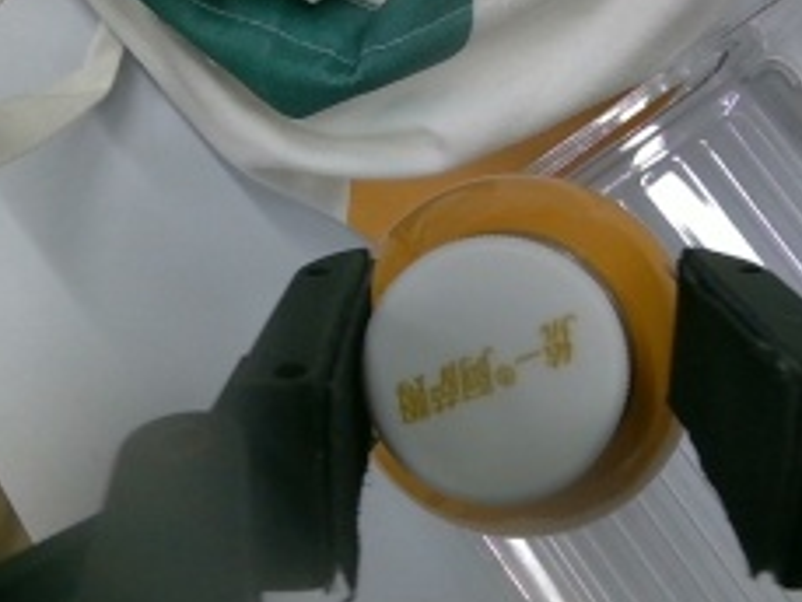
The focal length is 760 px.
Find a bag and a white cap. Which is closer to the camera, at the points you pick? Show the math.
Bag: at (436, 61), depth ≈ 17.3 cm
White cap: at (499, 341), depth ≈ 7.2 cm
Depths: 7.2 < 17.3
Answer: white cap
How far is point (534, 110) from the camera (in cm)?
17.8
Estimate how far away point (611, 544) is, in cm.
24.2
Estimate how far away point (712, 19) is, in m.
0.18
